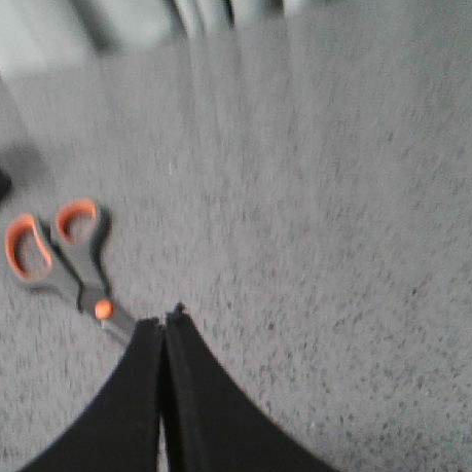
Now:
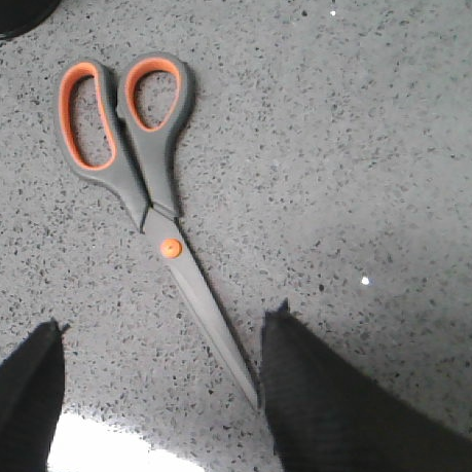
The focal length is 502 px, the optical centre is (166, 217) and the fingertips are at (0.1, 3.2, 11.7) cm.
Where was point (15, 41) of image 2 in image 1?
out of view
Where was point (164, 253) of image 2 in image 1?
[98, 314]
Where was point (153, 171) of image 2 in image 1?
[82, 264]
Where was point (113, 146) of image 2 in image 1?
[49, 259]
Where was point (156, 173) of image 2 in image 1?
[85, 265]
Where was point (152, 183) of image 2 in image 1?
[83, 272]
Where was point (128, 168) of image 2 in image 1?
[62, 269]
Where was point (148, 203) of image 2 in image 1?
[81, 287]
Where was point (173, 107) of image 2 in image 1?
[93, 226]
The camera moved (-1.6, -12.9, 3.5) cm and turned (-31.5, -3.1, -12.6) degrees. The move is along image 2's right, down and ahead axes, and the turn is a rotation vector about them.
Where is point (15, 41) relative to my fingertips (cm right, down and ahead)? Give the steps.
Match in image 1: out of view, so can't triangulate
Estimated depth ~ 31.0 cm
Right of the camera = (x - centre x) * depth / focal length = (15 - 166) * 31.0 / 502 = -9.3 cm
Down from the camera = (y - centre y) * depth / focal length = (41 - 217) * 31.0 / 502 = -10.9 cm
Offset = (right, down, depth) - fingertips = (-9.3, -10.9, 31.0) - (0.1, 3.2, 11.7) = (-9.4, -14.1, 19.3) cm
Is that point where the fingertips would close? no
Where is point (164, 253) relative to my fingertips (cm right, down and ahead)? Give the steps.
Match in image 1: (98, 314)
Lens distortion: small
Without the rotation = (98, 314) rotated by (31.5, 3.1, 12.6) degrees = (135, 16)
Shift in y = 16 - 253 = -237 px
Pixels from centre = 16 - 217 = -201 px
Depth = (focal length * move down - pixels from centre * move ahead) / shift = (502 * (-12.9) - (-201) * 3.5) / (-237) = (-6475.8 - (-703.5)) / (-237) = -5772.3 / (-237) = 24.4 cm
Right of the camera = (x - centre x) * depth / focal length = (164 - 166) * 24.4 / 502 = -0.1 cm
Down from the camera = (y - centre y) * depth / focal length = (253 - 217) * 24.4 / 502 = 1.7 cm
Offset = (right, down, depth) - fingertips = (-0.1, 1.7, 24.4) - (0.1, 3.2, 11.7) = (-0.2, -1.5, 12.7) cm
Is that point where the fingertips would close? no
